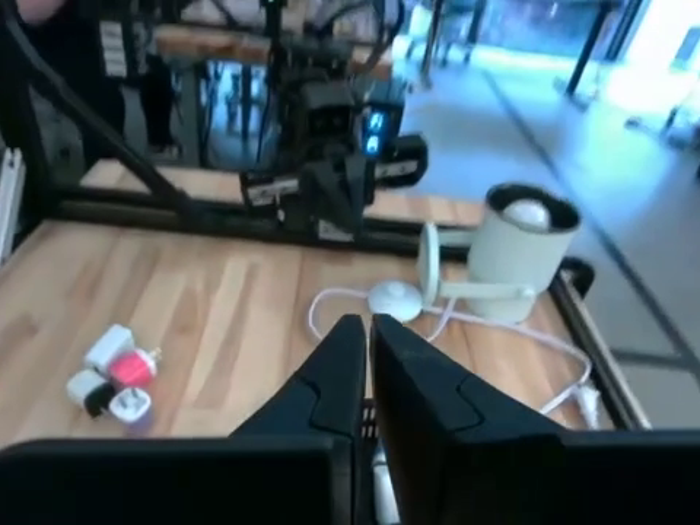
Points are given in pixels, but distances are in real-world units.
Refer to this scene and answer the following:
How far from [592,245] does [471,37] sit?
2.619 m

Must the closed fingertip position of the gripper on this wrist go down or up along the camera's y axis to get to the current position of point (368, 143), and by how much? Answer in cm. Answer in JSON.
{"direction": "up", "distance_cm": 12.8}

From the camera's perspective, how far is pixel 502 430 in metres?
0.060

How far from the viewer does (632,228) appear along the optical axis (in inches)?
97.63

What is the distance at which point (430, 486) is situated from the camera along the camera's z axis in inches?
2.65

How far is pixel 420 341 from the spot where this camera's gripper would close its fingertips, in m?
0.021

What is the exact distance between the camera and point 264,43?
4.781 ft

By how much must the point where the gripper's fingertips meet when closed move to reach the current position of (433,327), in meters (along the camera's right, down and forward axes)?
(0.095, 0.061, 0.470)

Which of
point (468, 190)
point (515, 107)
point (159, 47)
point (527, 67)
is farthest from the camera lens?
point (527, 67)

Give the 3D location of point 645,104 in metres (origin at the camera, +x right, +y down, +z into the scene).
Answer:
(2.376, -1.275, 3.880)

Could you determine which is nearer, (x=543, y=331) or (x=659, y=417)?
(x=543, y=331)

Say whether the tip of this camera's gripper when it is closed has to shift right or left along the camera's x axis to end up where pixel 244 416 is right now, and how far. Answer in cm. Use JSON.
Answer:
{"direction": "left", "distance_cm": 10.9}

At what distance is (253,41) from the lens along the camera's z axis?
4.788ft

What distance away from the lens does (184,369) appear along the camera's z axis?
489 millimetres

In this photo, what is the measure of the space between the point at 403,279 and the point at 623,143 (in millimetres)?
3367

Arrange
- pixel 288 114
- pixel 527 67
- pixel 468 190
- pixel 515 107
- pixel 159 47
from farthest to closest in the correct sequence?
pixel 527 67
pixel 515 107
pixel 468 190
pixel 159 47
pixel 288 114

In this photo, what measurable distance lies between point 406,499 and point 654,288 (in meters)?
2.421

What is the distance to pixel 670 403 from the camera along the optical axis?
161.4 centimetres

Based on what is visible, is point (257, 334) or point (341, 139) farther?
point (257, 334)

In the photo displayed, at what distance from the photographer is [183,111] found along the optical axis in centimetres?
154.3

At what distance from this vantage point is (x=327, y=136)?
42.0 cm

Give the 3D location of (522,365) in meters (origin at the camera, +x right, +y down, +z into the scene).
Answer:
(0.198, 0.118, 0.554)

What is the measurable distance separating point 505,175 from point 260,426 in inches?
112.88

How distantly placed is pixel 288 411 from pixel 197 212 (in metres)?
0.636

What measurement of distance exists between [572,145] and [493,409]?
11.711 feet

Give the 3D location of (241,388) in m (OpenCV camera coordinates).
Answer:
(-0.111, 0.129, 0.481)

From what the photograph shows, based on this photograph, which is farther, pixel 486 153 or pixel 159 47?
pixel 486 153
